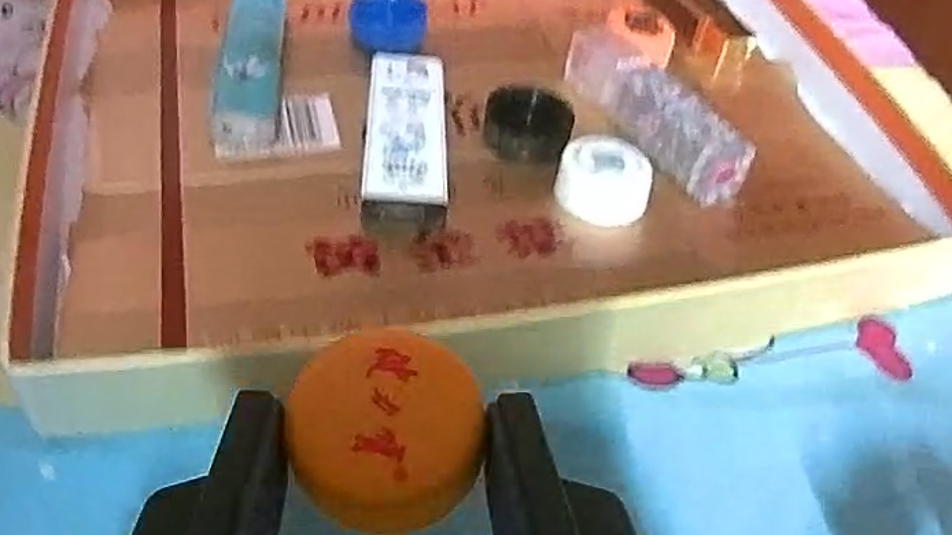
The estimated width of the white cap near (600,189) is 3 cm.
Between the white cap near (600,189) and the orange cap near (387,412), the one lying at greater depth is the white cap.
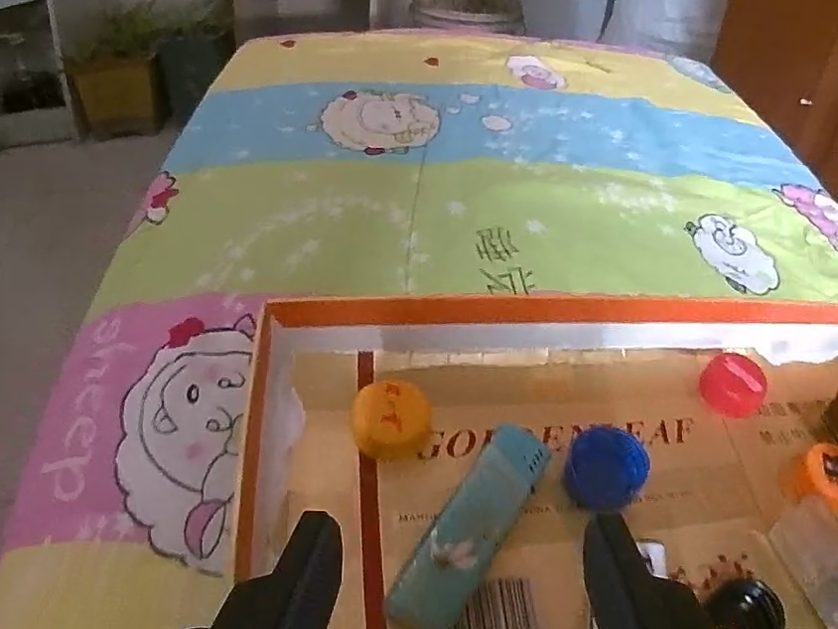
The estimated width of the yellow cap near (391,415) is 3 cm.
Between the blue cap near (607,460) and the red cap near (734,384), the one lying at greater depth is the red cap.
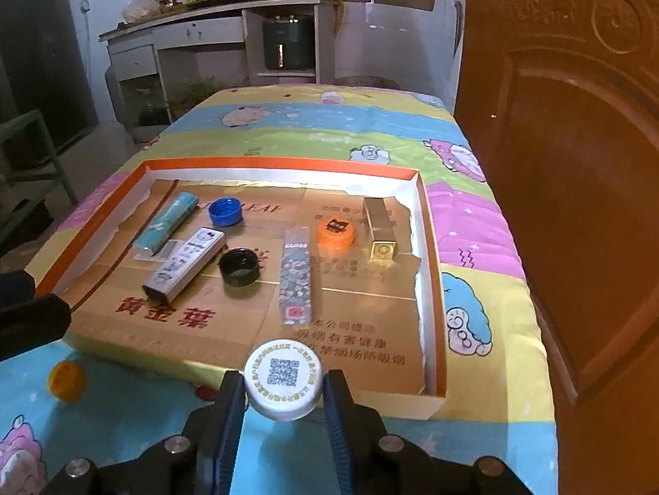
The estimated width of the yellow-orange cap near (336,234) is 3 cm.
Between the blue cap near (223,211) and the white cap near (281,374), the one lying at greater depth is the blue cap.
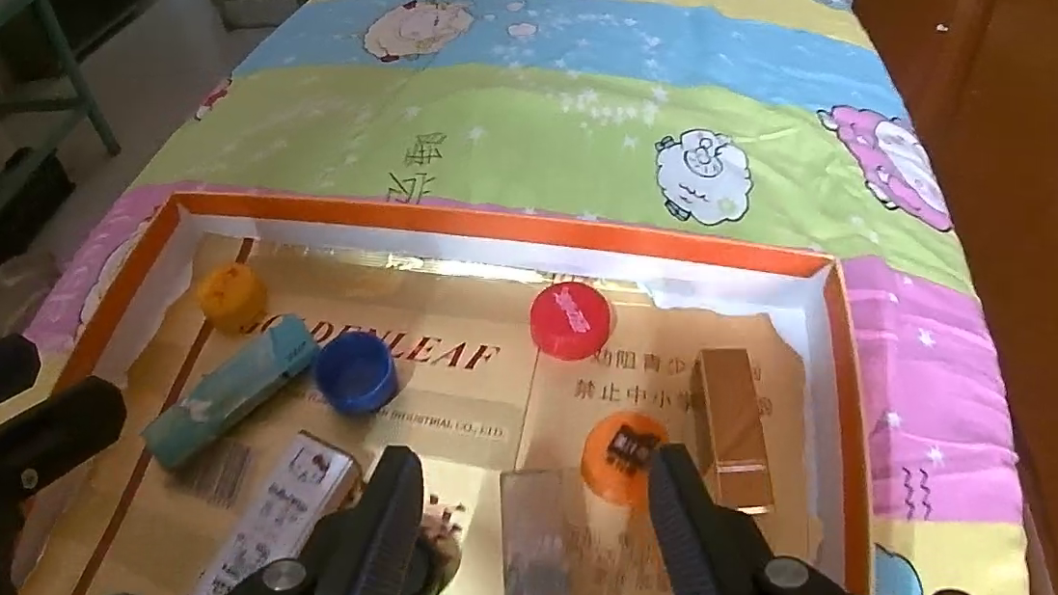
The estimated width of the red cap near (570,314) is 3 cm.
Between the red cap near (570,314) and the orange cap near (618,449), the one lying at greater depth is the red cap.
